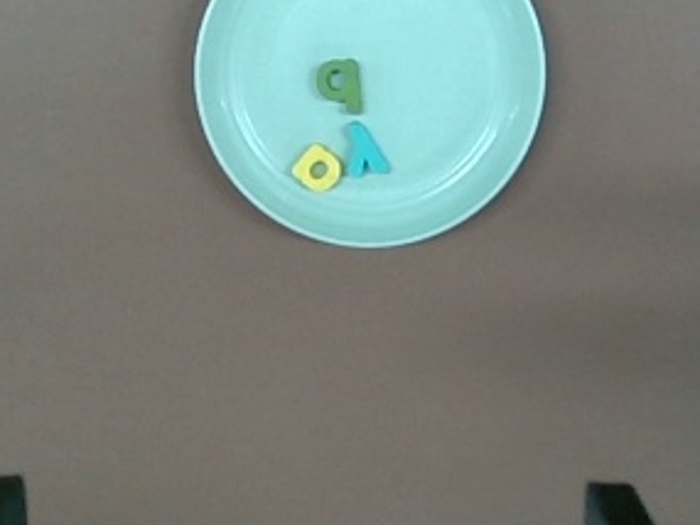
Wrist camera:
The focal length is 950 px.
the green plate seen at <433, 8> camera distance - 54 centimeters.
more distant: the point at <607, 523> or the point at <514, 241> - The point at <514, 241>.
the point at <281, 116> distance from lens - 56 centimeters.
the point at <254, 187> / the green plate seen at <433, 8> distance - 15 centimeters.
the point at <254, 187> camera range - 56 centimeters.
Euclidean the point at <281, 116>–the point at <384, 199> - 8 centimeters.
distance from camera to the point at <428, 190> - 57 centimeters.
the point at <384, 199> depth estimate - 57 centimeters.
